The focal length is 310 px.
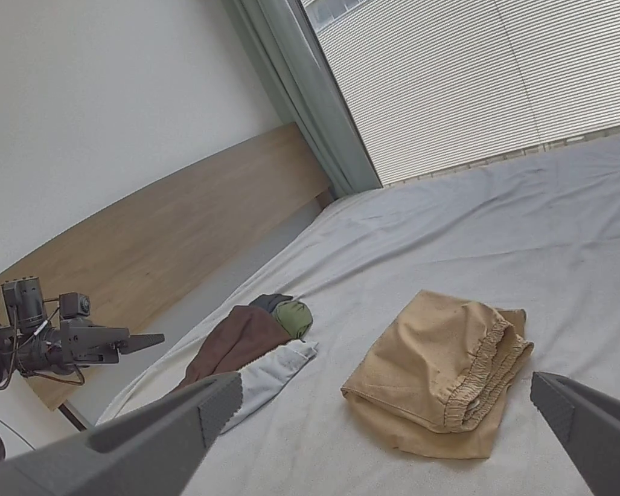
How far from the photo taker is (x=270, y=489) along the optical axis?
0.41 meters

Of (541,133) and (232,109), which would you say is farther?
(232,109)

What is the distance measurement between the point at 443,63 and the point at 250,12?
3.162 ft

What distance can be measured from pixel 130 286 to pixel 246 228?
19.70 inches

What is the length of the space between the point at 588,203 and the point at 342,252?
71.5cm

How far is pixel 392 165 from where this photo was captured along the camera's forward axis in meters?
1.49

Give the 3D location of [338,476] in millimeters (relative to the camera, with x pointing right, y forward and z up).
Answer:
(24, 376, -309)

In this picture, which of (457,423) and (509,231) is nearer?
(457,423)

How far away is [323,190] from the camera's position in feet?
5.27

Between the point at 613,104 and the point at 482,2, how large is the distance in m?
0.66

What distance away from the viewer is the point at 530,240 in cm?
54.8

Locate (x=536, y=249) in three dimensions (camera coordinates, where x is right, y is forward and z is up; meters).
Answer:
(0.445, 0.514, -0.010)

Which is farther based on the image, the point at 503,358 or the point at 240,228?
the point at 240,228

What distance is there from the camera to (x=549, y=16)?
2.391 feet

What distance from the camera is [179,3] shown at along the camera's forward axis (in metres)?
1.22

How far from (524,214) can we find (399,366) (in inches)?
19.84

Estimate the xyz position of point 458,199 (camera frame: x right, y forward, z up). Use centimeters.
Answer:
(47.4, 92.0, 15.3)

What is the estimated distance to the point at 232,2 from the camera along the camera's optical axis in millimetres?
1361

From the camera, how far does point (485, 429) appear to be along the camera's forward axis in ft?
0.98

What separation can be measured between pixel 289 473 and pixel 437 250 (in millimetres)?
568

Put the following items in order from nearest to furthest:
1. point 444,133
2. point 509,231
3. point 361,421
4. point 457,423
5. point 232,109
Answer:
1. point 457,423
2. point 361,421
3. point 509,231
4. point 444,133
5. point 232,109

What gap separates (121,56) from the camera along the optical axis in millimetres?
1048

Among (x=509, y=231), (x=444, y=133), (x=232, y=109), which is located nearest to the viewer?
(x=509, y=231)
